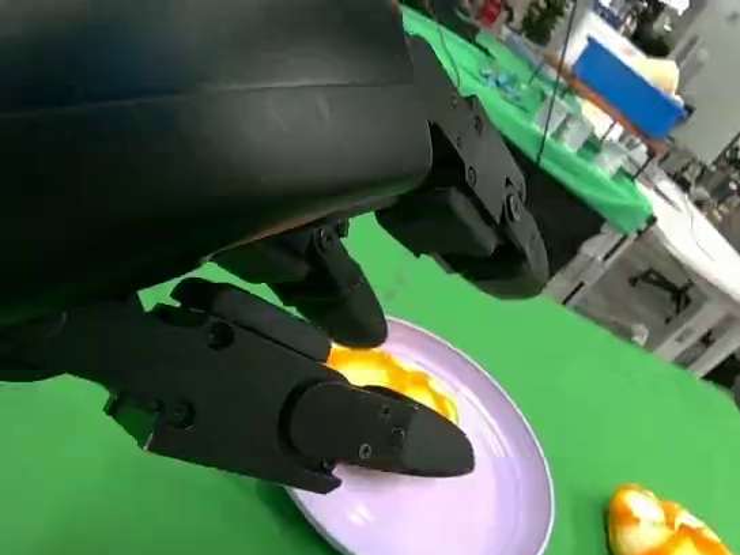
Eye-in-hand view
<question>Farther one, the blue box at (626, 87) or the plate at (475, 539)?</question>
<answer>Out of the blue box at (626, 87) and the plate at (475, 539), the one further from the camera is the blue box.</answer>
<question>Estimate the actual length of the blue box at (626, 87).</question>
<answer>Measured end to end, the blue box at (626, 87) is approximately 234 mm.</answer>
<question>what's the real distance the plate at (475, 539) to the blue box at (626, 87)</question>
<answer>As the crow flies, the plate at (475, 539) to the blue box at (626, 87) is 994 mm.</answer>
